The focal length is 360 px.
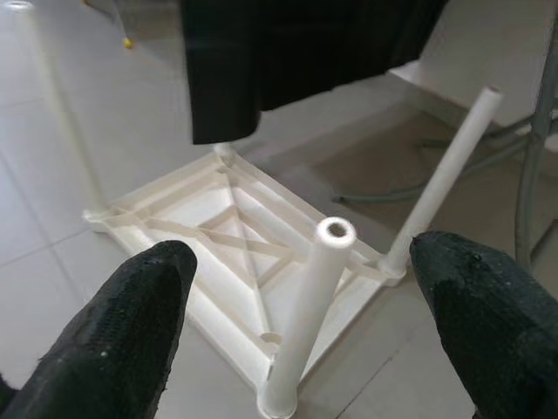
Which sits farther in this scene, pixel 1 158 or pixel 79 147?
pixel 1 158

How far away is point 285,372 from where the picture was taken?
0.437m

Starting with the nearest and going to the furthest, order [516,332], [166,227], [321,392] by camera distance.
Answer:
[516,332]
[321,392]
[166,227]

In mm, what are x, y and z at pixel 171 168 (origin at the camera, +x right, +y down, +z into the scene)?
(-274, -101, 878)

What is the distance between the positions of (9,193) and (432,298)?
0.945m

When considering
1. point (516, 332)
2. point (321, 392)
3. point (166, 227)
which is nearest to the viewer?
point (516, 332)

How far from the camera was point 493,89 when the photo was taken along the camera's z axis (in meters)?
0.501

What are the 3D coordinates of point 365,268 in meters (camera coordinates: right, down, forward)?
(0.163, 0.114, 0.698)

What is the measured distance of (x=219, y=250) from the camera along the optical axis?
703 mm

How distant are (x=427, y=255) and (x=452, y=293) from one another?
0.053 ft

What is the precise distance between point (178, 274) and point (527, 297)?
2.89 inches

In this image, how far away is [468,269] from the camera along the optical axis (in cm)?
7.4

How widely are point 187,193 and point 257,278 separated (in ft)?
0.941

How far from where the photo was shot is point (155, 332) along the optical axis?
0.235ft

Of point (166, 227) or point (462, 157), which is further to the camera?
point (166, 227)

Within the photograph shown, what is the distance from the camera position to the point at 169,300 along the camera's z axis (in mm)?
80

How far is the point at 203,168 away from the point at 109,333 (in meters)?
0.846

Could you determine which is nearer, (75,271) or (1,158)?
(75,271)

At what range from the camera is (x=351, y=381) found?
1.901ft

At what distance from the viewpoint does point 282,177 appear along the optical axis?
91.0cm

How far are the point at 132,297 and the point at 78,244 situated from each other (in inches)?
28.41

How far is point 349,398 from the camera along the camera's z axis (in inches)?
22.10

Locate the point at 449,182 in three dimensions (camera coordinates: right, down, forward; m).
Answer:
(0.278, -0.047, 0.593)
